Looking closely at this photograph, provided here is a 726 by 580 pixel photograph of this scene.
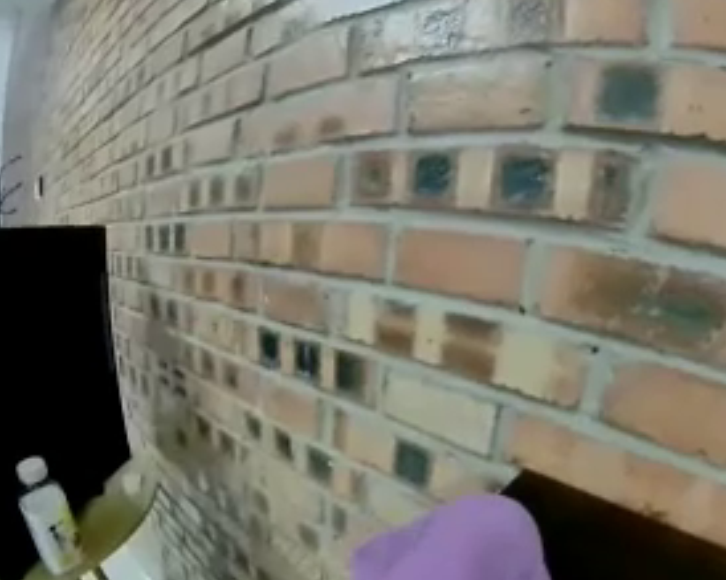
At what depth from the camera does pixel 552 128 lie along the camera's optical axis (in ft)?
0.830

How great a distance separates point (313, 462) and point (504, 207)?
337mm

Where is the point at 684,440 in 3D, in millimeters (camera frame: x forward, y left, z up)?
(187, -199, -81)

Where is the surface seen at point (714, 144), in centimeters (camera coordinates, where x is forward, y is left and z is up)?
(18.6, -19.3, 9.9)

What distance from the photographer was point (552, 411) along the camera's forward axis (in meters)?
0.249

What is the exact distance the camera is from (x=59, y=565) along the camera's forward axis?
42.8 centimetres

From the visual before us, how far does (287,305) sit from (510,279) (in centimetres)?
25.3

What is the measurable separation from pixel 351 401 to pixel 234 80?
1.386ft

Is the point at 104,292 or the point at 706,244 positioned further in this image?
the point at 104,292

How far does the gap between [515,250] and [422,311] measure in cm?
9.0

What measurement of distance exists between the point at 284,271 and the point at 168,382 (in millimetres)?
429

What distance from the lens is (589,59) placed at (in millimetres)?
235

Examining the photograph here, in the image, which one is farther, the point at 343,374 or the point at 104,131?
the point at 104,131

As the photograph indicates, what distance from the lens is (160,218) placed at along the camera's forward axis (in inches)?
26.58

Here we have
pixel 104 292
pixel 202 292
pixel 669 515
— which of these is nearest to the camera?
pixel 669 515

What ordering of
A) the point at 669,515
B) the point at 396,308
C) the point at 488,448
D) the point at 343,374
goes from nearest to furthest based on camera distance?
the point at 669,515 → the point at 488,448 → the point at 396,308 → the point at 343,374

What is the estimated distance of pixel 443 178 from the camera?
12.20 inches

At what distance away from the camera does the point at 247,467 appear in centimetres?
54.0

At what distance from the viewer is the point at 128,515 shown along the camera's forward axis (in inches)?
23.60

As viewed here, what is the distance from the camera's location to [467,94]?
0.966ft

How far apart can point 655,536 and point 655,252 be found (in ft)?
0.567

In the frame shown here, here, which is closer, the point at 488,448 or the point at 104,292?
the point at 488,448

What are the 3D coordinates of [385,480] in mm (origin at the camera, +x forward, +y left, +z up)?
(357, -19, -184)
